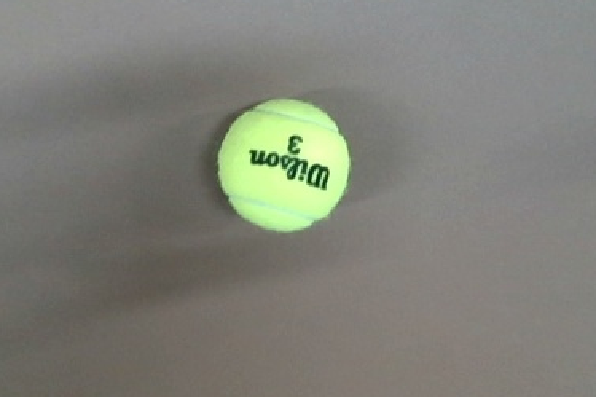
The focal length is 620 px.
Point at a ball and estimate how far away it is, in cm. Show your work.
Position in the image: (286, 158)
Endpoints: (284, 99), (284, 230)
Size in the image = 230 - 99 = 131 px
Real size ~ 6.6 cm
Distance = focal length * real size / size in the image = 620 * 6.6 / 131 = 31.2 cm
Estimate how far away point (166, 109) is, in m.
0.346
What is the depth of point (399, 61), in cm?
34.0
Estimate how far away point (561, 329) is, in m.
0.398
